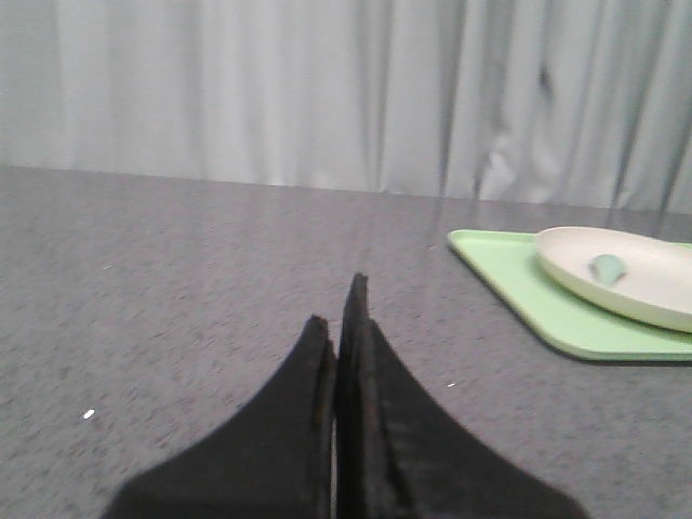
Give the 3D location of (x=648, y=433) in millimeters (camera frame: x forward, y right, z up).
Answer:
(341, 192, -126)

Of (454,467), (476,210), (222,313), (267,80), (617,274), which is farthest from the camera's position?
(476,210)

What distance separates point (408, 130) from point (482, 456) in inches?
29.82

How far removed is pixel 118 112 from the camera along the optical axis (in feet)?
2.39

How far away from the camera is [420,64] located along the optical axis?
2.501 feet

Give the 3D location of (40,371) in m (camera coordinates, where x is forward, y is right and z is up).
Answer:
(0.329, -0.188, -0.083)

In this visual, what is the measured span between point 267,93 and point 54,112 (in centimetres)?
28.2

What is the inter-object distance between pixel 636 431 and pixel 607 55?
66.0 cm

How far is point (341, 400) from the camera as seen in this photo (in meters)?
0.11

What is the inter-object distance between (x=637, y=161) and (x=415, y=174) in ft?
1.28

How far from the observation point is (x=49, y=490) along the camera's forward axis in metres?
0.25

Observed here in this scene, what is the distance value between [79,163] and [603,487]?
720 millimetres

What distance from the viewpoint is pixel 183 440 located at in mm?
288

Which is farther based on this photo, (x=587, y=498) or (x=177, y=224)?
(x=177, y=224)

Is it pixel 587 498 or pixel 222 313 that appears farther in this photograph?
pixel 222 313

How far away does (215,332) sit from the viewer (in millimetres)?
392

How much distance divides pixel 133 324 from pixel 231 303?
0.08 meters

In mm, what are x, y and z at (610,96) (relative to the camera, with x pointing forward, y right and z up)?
(853, 420, 221)

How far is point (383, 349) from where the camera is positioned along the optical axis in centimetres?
10.0

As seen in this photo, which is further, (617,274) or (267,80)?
(267,80)

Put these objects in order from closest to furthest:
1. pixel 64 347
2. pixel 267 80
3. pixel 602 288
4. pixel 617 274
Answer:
pixel 64 347
pixel 602 288
pixel 617 274
pixel 267 80

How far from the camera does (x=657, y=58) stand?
835 millimetres

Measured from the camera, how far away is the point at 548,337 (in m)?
0.43
